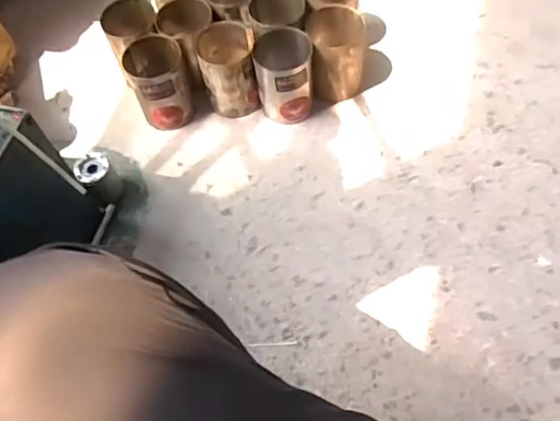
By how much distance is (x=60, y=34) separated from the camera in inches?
43.23

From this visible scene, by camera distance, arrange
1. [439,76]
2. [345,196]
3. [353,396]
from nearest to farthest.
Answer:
[353,396] → [345,196] → [439,76]

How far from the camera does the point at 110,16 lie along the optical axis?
3.078 feet

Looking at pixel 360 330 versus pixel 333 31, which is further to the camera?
pixel 333 31

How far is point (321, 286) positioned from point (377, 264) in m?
0.09

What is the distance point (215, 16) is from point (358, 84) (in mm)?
259

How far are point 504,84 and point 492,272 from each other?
33.8cm

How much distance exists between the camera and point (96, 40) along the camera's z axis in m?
1.08

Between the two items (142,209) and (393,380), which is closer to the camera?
(393,380)

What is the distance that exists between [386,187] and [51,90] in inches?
24.20

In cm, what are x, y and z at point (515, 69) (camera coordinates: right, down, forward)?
(39.9, -23.8, 98.2)

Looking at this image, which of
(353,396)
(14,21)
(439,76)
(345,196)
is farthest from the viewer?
(14,21)

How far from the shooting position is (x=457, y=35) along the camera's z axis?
1.04 meters

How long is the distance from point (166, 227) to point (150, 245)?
38mm

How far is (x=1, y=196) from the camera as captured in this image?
65.1cm

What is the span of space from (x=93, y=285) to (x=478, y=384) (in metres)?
0.58

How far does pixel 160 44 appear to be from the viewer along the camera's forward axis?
912mm

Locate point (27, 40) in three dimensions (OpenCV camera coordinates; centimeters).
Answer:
(-47.8, -32.1, 109.9)

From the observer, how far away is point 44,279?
33.5 centimetres

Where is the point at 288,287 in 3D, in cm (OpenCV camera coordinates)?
(1.2, 11.1, 83.5)

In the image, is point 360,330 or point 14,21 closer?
point 360,330

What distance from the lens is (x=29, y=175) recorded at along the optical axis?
2.257 feet

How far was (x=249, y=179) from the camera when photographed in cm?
93.9
